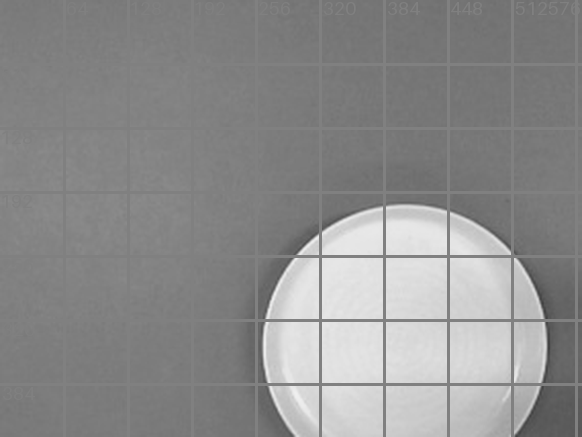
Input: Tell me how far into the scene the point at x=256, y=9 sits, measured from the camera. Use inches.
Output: About 21.4 inches.
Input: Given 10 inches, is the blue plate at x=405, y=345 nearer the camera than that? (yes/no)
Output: No.
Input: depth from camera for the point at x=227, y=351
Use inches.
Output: About 21.1 inches.
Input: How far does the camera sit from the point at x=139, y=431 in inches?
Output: About 21.1 inches.
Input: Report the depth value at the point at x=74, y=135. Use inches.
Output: About 21.5 inches.
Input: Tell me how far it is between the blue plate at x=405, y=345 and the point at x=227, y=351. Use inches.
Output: About 4.7 inches.
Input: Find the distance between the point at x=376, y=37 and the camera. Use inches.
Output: About 21.3 inches.
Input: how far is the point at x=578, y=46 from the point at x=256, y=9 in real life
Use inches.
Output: About 8.6 inches.
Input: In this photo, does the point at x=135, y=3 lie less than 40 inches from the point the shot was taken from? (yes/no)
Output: Yes.
